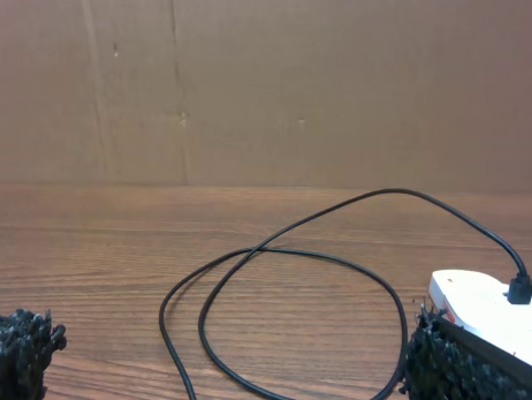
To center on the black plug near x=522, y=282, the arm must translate right.
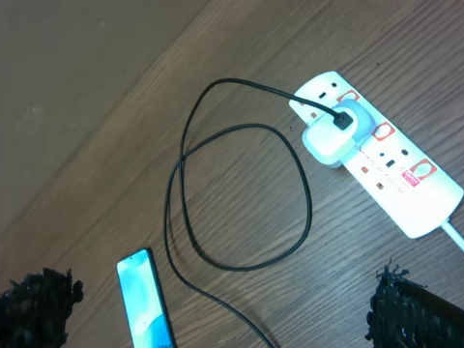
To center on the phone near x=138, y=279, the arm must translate left.
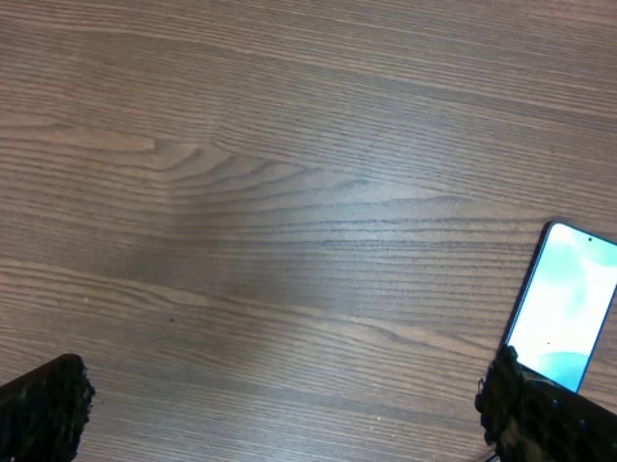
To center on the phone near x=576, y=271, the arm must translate right.
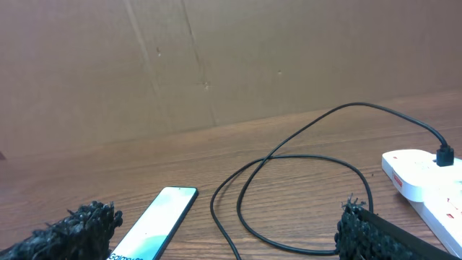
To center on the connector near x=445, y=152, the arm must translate right.
